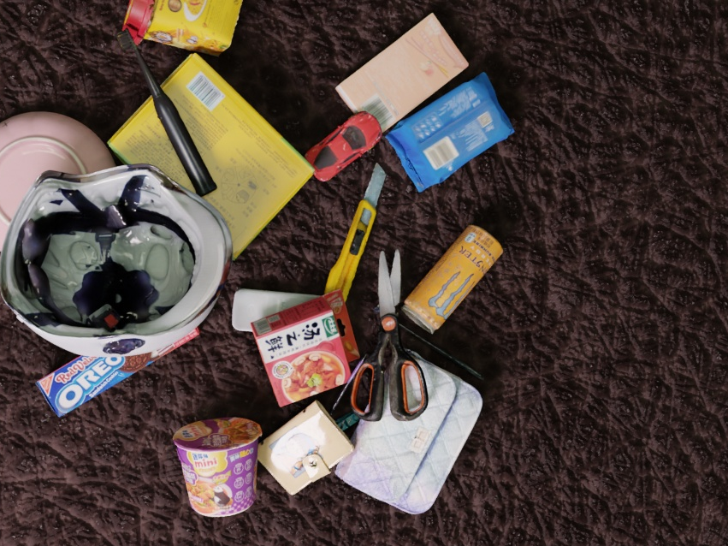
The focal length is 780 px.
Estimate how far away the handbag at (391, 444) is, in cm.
103.5
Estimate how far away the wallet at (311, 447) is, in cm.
102.9
